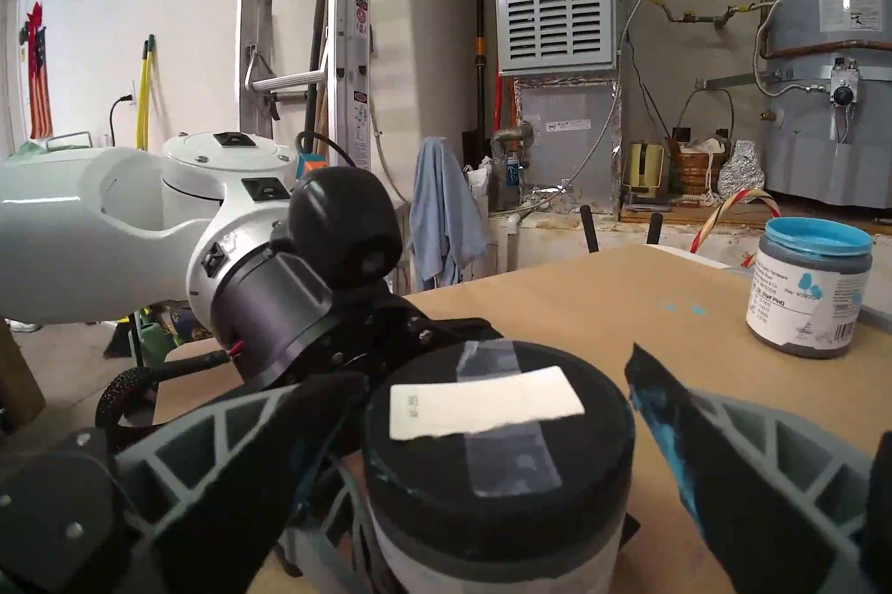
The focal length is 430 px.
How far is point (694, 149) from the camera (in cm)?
148.5
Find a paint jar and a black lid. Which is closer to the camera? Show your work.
Paint jar: pixel (813, 263), depth ≈ 24.5 cm
Black lid: pixel (579, 506), depth ≈ 7.9 cm
Compare the depths: 7.9 < 24.5
Answer: black lid
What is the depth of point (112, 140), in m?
2.004
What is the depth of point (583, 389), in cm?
10.0
